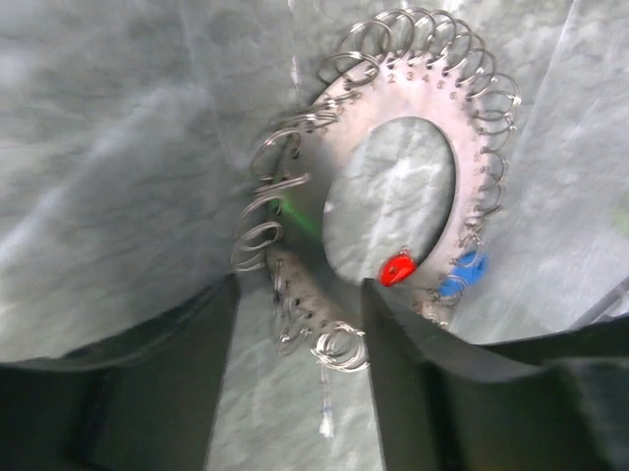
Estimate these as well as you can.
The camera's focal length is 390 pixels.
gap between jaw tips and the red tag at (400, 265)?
7.9 centimeters
